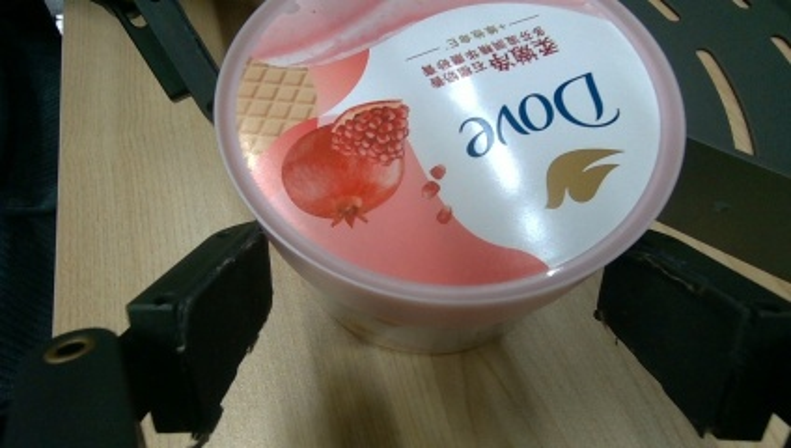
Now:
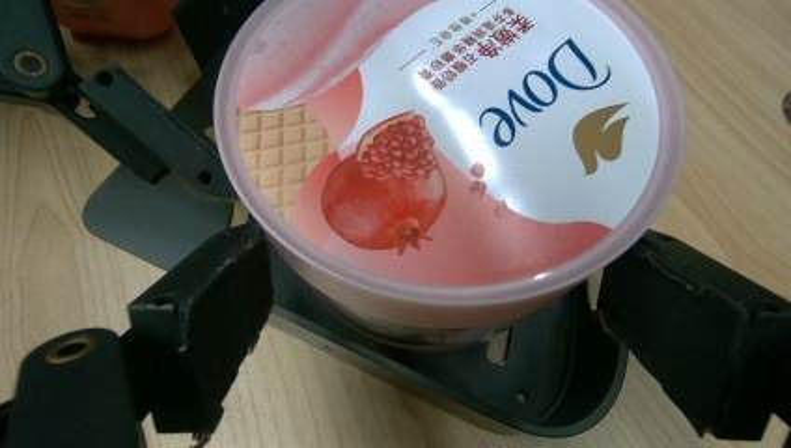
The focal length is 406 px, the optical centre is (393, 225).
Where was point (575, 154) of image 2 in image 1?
moved
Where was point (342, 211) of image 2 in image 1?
moved
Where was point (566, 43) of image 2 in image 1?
moved
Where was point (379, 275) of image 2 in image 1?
moved
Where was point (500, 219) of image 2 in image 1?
moved
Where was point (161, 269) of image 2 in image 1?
hidden
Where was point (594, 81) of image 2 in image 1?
moved
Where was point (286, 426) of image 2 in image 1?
hidden
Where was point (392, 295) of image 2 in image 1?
moved
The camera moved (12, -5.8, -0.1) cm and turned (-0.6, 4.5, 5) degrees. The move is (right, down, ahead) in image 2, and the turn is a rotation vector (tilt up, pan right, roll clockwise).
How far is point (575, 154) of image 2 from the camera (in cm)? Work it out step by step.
In image 1: it moved, so can't triangulate
Estimated depth ≈ 6.9 cm
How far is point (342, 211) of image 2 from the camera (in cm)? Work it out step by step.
In image 1: it moved, so can't triangulate
Estimated depth ≈ 6.6 cm
